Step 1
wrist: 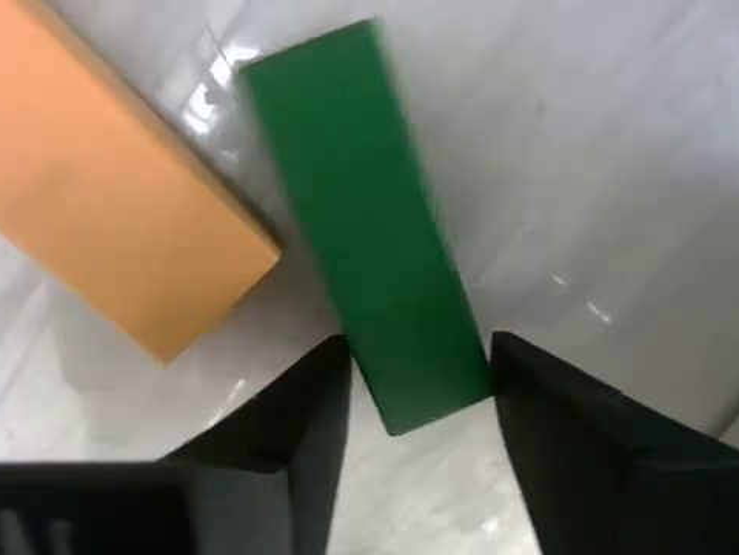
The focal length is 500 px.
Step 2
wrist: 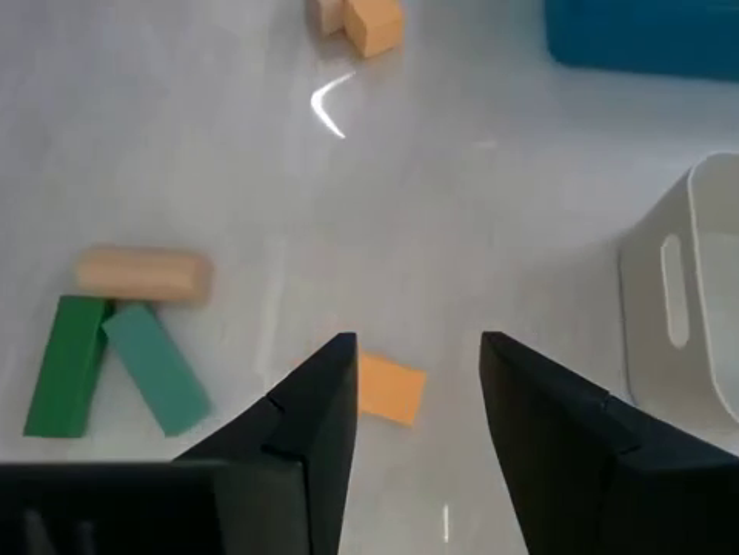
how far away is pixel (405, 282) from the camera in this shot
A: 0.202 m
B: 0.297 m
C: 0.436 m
B
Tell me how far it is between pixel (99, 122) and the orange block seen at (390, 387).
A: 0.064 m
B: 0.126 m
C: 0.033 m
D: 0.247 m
D
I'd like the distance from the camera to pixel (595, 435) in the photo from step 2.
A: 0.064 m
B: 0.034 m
A
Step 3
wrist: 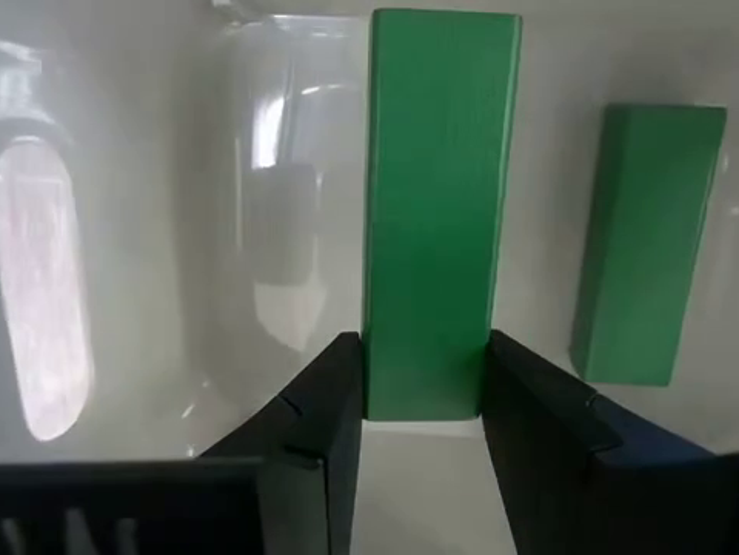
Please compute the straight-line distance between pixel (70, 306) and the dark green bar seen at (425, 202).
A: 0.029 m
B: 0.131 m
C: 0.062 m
B
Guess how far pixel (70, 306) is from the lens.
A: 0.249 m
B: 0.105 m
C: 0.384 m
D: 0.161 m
D
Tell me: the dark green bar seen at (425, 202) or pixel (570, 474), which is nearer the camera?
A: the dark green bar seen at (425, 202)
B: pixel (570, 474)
B
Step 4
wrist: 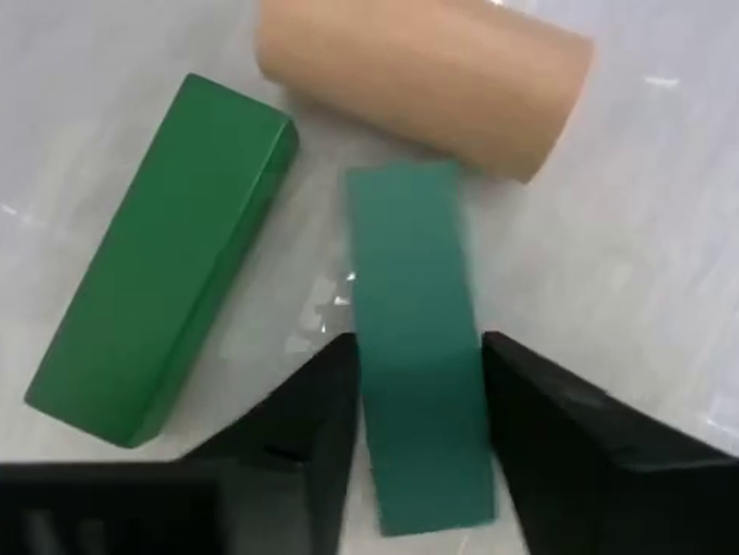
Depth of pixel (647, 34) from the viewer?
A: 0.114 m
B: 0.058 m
A
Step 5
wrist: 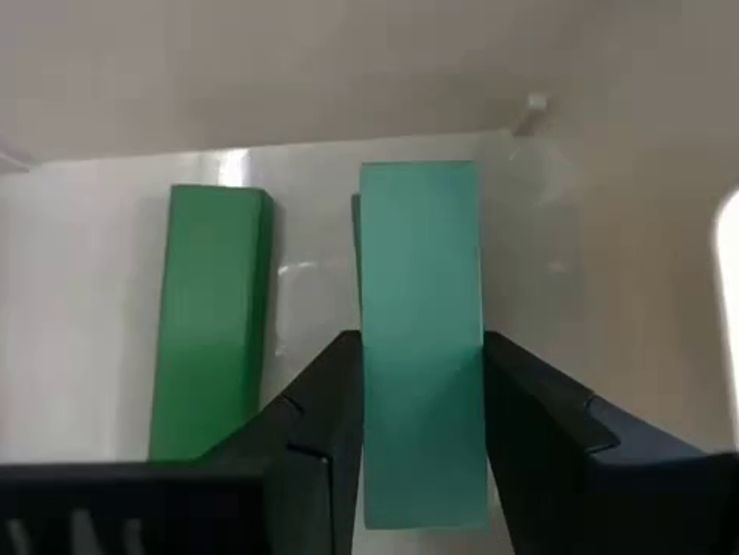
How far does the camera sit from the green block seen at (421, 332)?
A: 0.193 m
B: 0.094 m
B
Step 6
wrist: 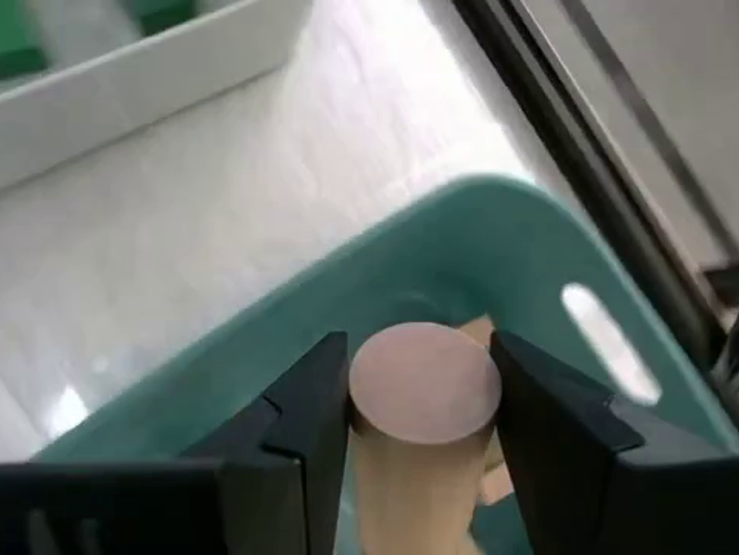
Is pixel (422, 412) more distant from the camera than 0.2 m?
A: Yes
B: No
B
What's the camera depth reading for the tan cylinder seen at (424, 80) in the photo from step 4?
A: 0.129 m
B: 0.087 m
B
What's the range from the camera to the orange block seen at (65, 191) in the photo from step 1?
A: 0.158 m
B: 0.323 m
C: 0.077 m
C
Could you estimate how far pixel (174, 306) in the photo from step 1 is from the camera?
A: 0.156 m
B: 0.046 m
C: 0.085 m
C
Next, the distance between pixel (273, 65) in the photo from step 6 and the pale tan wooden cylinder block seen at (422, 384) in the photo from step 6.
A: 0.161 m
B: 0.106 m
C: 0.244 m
A
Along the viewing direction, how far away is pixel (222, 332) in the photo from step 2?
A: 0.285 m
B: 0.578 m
A
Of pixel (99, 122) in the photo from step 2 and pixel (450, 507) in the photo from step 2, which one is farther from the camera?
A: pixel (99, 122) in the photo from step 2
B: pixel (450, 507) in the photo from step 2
A
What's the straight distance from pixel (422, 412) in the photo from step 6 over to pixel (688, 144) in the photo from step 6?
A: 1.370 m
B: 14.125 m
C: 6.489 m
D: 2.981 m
A
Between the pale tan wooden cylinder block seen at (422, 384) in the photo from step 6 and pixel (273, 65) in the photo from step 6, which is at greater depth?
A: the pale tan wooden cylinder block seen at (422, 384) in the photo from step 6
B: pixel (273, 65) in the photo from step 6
B
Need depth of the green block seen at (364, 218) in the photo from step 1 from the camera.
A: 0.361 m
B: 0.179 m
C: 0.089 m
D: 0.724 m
C
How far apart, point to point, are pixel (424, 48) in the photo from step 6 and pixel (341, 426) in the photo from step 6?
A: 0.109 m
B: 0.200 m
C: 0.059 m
B
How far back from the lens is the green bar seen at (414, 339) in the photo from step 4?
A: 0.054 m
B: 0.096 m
B
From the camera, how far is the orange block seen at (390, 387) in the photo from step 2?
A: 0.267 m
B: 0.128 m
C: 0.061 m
A
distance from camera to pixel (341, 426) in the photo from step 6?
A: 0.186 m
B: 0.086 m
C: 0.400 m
B
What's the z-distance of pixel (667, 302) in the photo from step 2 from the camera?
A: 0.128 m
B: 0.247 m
B
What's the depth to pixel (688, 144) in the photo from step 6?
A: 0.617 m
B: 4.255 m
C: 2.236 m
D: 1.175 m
D
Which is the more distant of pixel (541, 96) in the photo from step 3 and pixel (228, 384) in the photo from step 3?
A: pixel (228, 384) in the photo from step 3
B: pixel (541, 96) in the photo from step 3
A
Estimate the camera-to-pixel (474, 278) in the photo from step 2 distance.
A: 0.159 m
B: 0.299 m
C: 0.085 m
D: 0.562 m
B
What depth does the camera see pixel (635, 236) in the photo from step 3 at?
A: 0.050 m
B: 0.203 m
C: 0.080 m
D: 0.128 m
D
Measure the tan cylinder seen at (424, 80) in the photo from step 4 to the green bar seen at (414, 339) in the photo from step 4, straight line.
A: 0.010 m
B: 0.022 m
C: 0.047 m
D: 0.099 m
C
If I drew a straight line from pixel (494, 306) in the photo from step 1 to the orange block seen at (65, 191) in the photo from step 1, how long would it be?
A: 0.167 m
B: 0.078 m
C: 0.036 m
B
